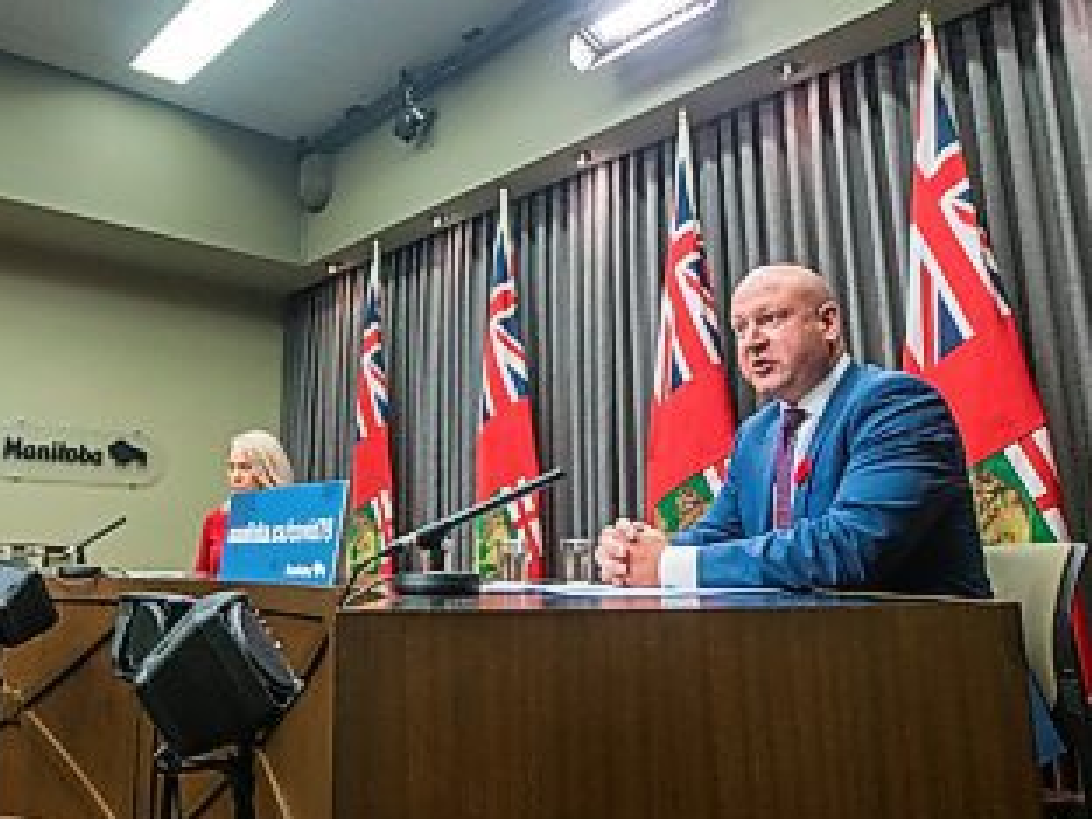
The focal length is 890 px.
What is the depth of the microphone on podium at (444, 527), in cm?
114.8
